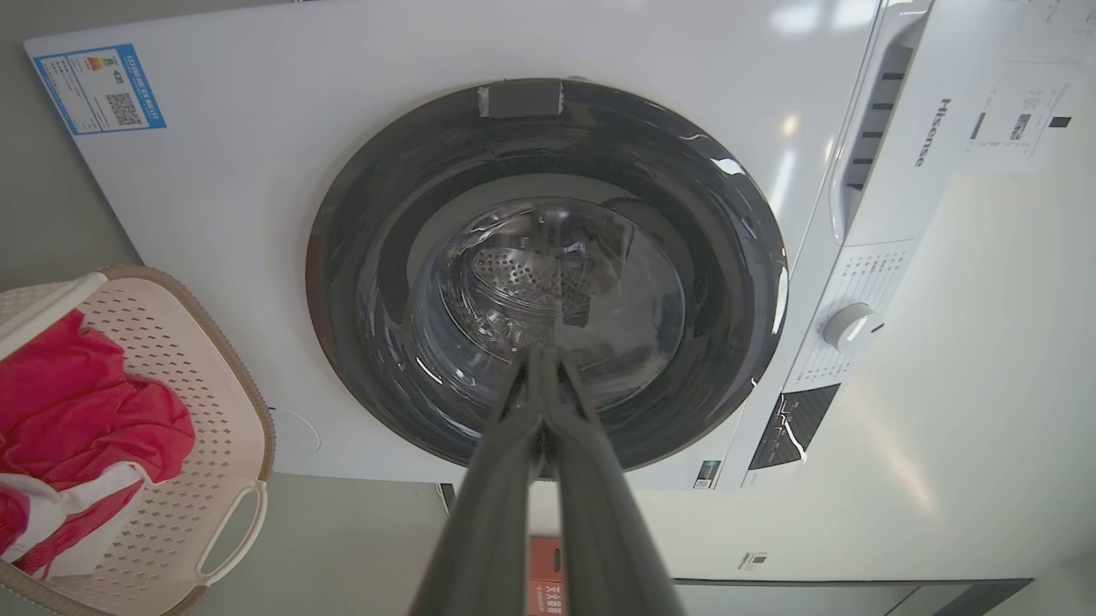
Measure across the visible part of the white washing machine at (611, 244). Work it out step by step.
Real size ≈ 79.6 cm
Endpoints: (134, 244), (915, 244)
Size in pixels = 915 − 134 = 781 px
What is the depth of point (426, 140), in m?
0.342
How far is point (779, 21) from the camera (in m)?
0.292
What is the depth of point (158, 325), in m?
0.398
